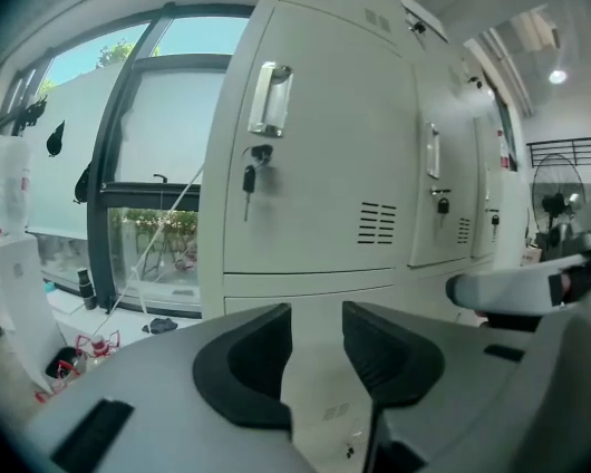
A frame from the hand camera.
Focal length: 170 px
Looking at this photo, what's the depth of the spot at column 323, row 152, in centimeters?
I'd estimate 19.7 centimeters.
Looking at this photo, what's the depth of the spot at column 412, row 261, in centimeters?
I'd estimate 25.7 centimeters.
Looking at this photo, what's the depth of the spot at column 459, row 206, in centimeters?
I'd estimate 27.5 centimeters.
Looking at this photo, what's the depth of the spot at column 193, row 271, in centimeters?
I'd estimate 117.1 centimeters.
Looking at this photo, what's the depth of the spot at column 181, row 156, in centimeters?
I'd estimate 77.4 centimeters.
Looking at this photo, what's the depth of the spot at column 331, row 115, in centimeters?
I'd estimate 19.0 centimeters.
